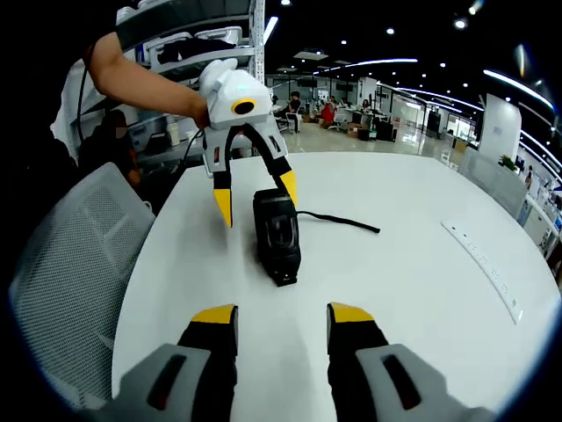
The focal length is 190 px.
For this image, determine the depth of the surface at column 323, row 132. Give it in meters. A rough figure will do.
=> 4.4 m
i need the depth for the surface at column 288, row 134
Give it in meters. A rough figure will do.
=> 4.1 m
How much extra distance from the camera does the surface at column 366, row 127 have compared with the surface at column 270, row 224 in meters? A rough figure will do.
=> 3.9 m
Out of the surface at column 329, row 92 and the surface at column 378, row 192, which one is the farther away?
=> the surface at column 329, row 92
